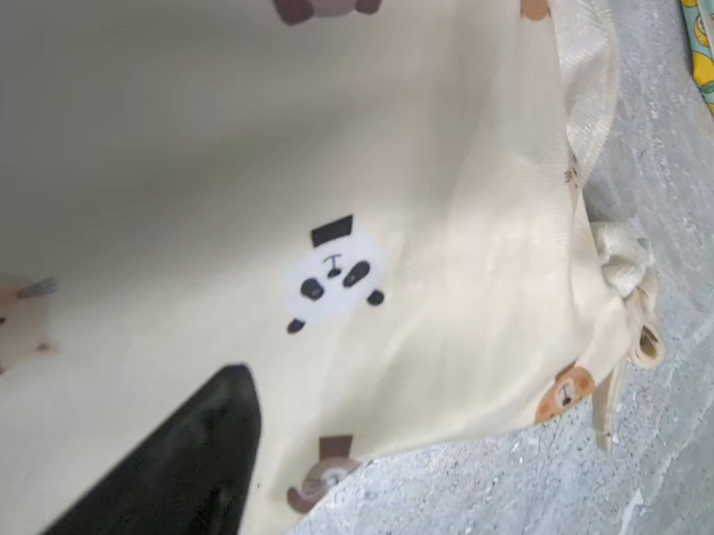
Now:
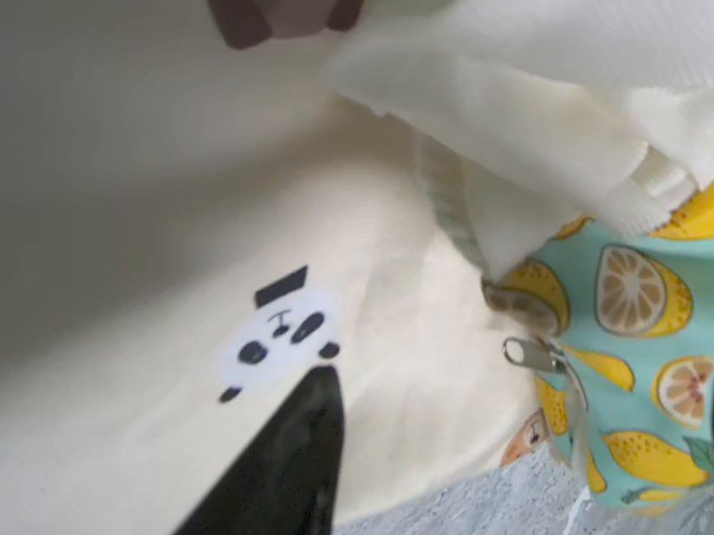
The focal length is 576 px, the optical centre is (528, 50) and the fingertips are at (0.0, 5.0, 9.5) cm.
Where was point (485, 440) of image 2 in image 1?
[516, 387]
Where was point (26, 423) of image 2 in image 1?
[146, 323]
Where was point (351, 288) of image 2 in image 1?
[390, 239]
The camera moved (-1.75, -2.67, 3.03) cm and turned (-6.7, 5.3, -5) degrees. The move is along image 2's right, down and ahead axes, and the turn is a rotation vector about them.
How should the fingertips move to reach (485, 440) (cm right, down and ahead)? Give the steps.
In image 1: (516, 387)
Lens distortion: small
Corrected for the turn = (516, 387) rotated by (6.7, -5.3, 5) degrees = (440, 300)
Parallax in y = 300 − 440 = -140 px
Pixels from centre = 300 − 50 = 250 px
Depth = (focal length × move down − pixels from centre × move ahead) ÷ parallax = (576 × (-2.67) − 250 × 3.03) ÷ (-140) = (-1537.92 − 757.5) ÷ (-140) = -2295.42 ÷ (-140) = 16.4 cm
Right of the camera ≈ -1.2 cm
Down from the camera ≈ 10.4 cm
Offset = (right, down, depth) − fingertips = (-1.2, 10.4, 16.4) − (0.0, 5.0, 9.5) = (-1.2, 5.4, 6.9) cm
Between the fingers? no
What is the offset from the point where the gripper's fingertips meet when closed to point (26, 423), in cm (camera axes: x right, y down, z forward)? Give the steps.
In image 1: (146, 323)
Lens distortion: small
Corrected for the turn = (146, 323) rotated by (6.7, -5.3, 5) degrees = (63, 224)
Parallax in y = 224 − 423 = -199 px
Pixels from centre = 224 − 50 = 174 px
Depth = (focal length × move down − pixels from centre × move ahead) ÷ parallax = (576 × (-2.67) − 174 × 3.03) ÷ (-199) = (-1537.92 − 527.22) ÷ (-199) = -2065.14 ÷ (-199) = 10.4 cm
Right of the camera ≈ -9.1 cm
Down from the camera ≈ 6.3 cm
Offset = (right, down, depth) − fingertips = (-9.1, 6.3, 10.4) − (0.0, 5.0, 9.5) = (-9.1, 1.3, 0.9) cm
Between the fingers? no
